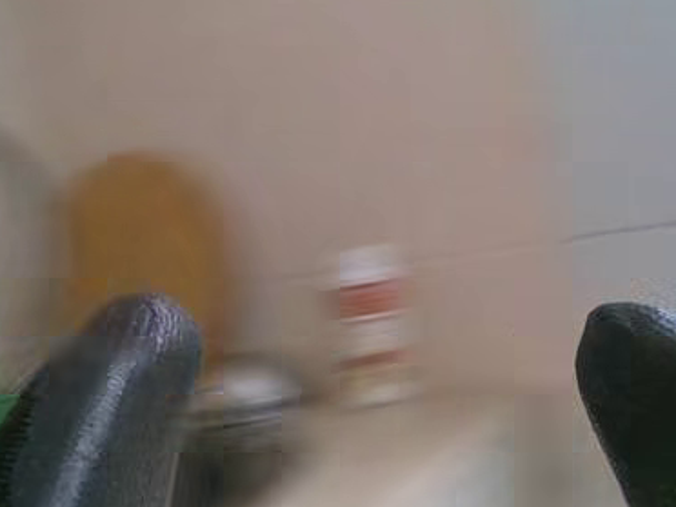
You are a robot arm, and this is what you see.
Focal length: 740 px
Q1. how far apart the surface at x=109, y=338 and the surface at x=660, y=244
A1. 22.0 inches

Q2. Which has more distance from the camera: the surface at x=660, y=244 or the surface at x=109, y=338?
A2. the surface at x=660, y=244

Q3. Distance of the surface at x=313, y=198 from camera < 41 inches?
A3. yes

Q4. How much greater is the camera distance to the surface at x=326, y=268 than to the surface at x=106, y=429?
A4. 27.2 inches

